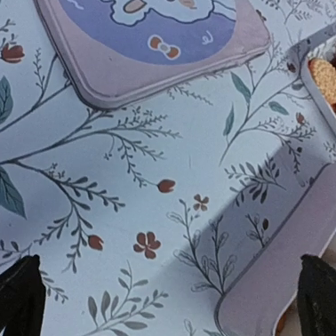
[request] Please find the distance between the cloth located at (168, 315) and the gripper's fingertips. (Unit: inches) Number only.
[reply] 3.7
